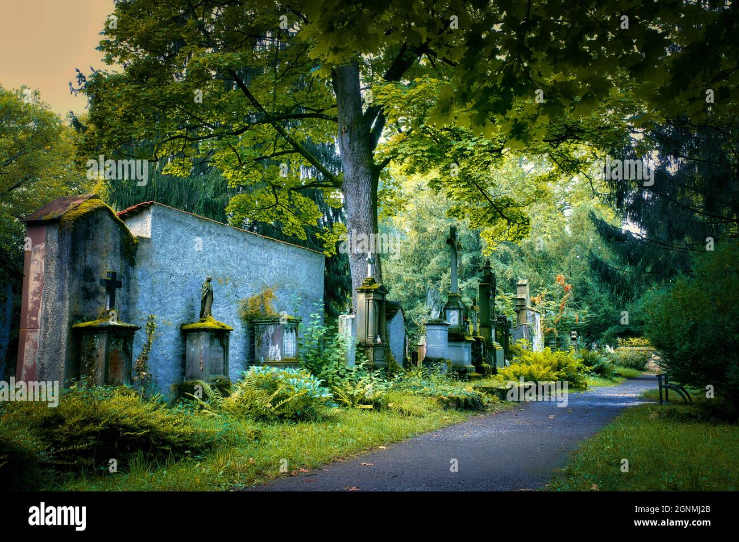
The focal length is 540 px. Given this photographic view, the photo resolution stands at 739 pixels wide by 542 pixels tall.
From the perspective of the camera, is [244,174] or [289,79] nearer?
[289,79]

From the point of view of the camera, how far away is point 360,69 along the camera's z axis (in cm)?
1614

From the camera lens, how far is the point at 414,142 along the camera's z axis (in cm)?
1289

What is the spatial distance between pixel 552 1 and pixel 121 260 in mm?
7009

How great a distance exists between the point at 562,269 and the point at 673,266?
19.4 m

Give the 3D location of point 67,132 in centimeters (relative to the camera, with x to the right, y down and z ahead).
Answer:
(-1532, -703, 2730)

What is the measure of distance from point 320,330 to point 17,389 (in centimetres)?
583

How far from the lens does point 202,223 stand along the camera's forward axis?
34.2 feet

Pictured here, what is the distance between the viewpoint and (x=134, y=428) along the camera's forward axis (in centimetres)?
541

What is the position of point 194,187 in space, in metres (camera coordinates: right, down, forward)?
(-5.98, -2.87, 18.39)

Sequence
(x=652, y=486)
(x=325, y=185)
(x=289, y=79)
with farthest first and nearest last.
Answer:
(x=325, y=185) > (x=289, y=79) > (x=652, y=486)

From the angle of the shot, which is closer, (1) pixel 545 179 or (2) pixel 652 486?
(2) pixel 652 486

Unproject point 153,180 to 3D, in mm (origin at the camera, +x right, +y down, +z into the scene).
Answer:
(-7189, -3014, 17859)

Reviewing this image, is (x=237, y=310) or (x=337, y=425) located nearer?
(x=337, y=425)

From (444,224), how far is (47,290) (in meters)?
26.4

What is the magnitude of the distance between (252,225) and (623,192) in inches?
494

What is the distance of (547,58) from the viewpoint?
4.69m

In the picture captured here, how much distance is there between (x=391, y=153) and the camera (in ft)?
44.7

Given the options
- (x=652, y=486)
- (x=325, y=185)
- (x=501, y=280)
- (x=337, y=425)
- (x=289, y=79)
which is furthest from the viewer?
(x=501, y=280)

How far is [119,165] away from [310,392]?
11467 mm

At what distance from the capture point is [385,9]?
4.22 metres

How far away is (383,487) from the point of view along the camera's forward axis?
4914 millimetres

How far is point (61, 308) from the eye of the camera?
7344 millimetres
